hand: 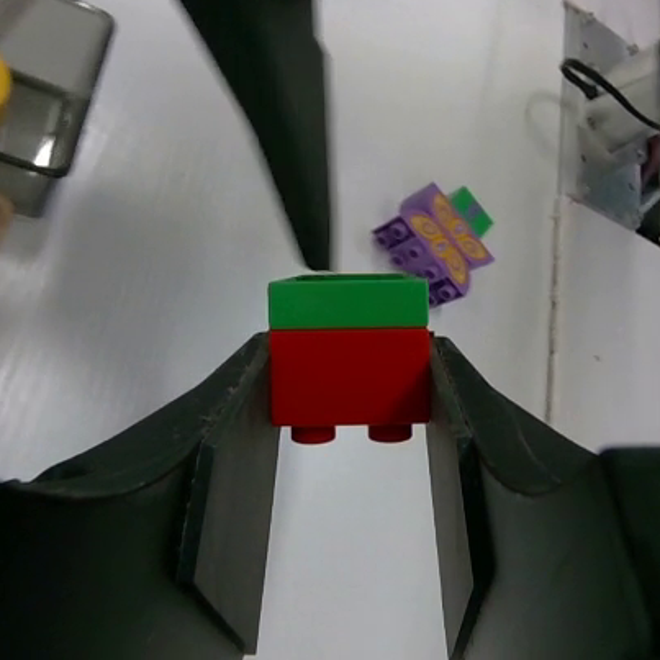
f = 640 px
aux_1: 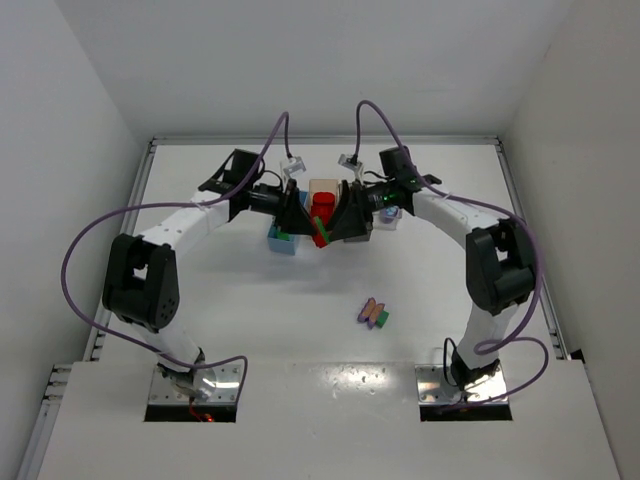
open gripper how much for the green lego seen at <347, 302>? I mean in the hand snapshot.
1.1 cm.
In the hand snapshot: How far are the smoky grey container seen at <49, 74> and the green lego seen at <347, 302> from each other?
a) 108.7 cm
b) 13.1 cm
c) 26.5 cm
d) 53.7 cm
c)
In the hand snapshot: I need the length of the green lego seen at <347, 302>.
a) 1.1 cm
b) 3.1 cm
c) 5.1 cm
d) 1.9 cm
b)
